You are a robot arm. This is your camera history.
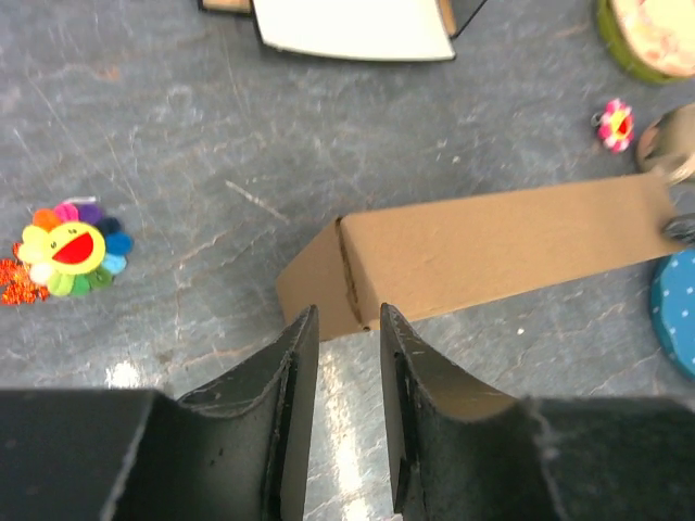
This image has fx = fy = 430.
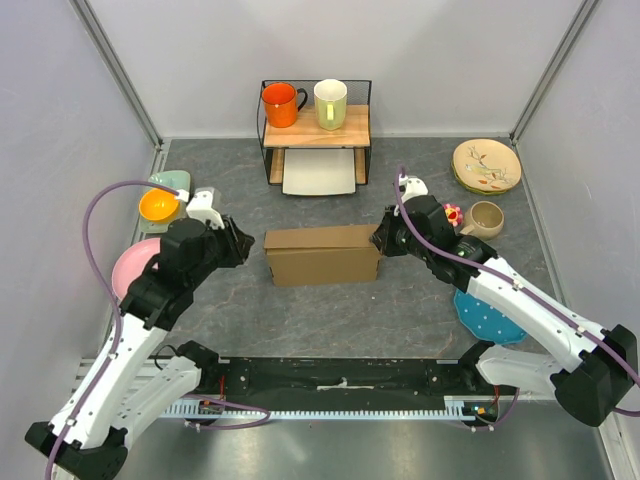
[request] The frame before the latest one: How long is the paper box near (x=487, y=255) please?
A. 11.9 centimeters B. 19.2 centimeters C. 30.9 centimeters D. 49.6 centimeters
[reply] C. 30.9 centimeters
